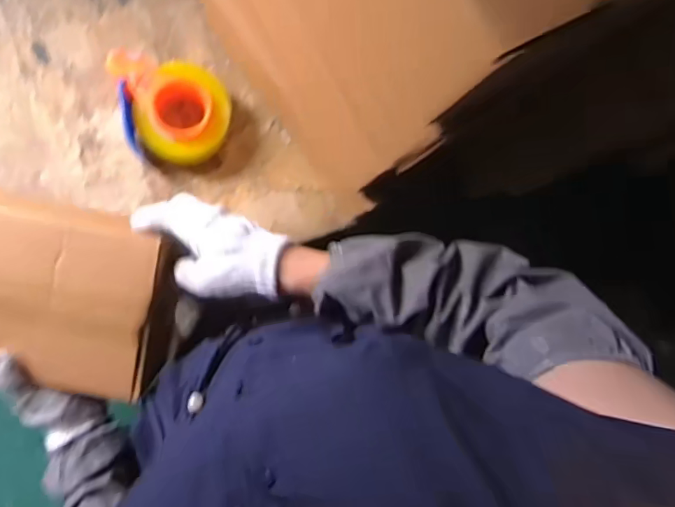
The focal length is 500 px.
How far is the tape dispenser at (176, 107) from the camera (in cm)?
68.3
